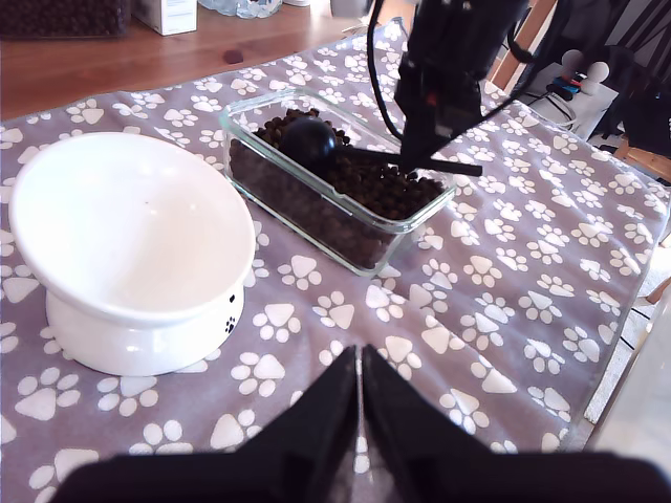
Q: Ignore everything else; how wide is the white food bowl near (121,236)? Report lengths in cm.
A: Around 12.6 centimetres
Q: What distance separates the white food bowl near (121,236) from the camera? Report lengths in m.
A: Around 0.294 metres
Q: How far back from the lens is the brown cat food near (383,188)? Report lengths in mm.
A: Around 406 millimetres
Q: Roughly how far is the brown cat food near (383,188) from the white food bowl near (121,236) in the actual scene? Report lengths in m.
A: Around 0.210 metres
